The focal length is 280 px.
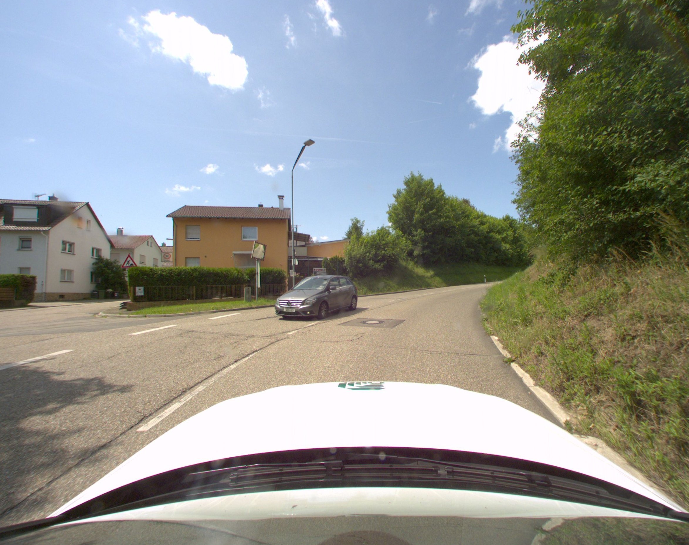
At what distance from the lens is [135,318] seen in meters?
11.6

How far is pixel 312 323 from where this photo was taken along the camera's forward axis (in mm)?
9042

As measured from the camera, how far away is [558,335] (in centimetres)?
385

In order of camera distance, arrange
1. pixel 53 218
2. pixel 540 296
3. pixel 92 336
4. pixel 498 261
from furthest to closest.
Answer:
pixel 498 261 > pixel 53 218 > pixel 92 336 > pixel 540 296

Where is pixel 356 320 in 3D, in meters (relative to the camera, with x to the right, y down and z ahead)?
(0.42, 1.56, 9.38)

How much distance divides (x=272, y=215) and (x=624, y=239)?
965 inches

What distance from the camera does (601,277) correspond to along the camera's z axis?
466 centimetres

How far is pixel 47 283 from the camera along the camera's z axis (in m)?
27.7

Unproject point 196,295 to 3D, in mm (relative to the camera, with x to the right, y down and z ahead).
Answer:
(-8211, 1291, 16253)

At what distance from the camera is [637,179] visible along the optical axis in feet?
11.0

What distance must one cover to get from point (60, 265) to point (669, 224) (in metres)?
41.0

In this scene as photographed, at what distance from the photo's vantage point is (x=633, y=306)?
2.95 meters

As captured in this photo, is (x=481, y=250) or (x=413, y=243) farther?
(x=481, y=250)

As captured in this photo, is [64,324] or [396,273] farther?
[396,273]

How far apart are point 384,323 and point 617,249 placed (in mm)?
5637

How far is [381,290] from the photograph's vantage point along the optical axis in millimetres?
24359

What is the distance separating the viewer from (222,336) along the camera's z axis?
7.26 metres

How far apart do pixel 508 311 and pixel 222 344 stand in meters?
6.33

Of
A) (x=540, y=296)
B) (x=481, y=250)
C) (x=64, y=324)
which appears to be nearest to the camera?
(x=540, y=296)

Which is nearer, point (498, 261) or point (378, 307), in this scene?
point (378, 307)

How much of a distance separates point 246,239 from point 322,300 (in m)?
17.4

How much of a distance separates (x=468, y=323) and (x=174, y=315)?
11444mm

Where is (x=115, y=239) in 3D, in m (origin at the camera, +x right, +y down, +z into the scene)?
(-33.74, -4.75, 43.73)
